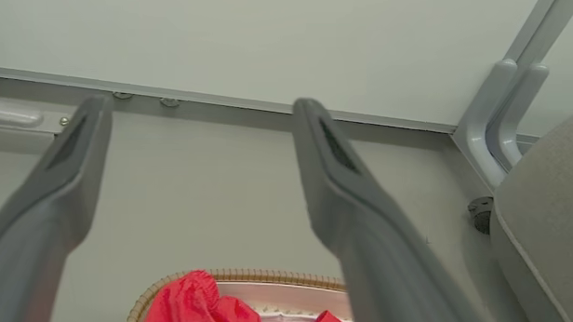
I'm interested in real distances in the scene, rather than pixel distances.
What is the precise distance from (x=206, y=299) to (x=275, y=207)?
36.8 cm

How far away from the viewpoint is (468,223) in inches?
34.96

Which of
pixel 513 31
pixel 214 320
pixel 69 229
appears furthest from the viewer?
pixel 513 31

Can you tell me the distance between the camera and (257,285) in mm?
499

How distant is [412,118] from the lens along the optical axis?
94.1 cm

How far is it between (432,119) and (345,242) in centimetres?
91.3

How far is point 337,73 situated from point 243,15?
0.690 ft

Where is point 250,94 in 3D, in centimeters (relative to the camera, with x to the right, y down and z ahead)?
(-6.3, -12.1, 83.0)

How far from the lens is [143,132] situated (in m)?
0.81

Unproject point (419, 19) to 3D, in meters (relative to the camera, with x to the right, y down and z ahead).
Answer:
(0.220, -0.238, 0.789)

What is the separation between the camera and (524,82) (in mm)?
914

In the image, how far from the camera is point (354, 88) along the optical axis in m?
0.87

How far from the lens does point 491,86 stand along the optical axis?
90.4cm

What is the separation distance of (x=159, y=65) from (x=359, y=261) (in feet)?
2.40

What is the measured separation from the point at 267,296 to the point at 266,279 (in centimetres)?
2.2

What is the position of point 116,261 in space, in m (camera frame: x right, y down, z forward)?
(-0.229, 0.140, 0.615)

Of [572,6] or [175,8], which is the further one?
[572,6]

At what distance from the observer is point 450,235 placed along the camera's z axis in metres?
0.85

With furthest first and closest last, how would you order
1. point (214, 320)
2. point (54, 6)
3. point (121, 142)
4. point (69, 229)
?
point (121, 142)
point (54, 6)
point (214, 320)
point (69, 229)

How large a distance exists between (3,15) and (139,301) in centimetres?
51.4

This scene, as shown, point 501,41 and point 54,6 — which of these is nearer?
point 54,6

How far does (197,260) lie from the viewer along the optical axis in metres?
0.66

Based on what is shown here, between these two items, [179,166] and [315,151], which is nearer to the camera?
[315,151]
